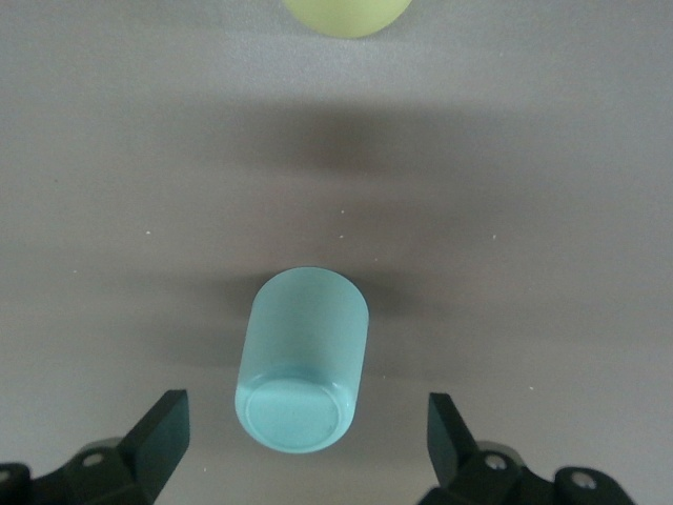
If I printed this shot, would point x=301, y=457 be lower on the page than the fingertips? yes
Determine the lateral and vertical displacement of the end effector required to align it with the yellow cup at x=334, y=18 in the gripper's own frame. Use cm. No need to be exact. right: 1 cm, up: 16 cm
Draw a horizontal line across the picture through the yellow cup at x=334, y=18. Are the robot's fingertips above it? no
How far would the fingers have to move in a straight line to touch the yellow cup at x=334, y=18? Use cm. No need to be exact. 16 cm
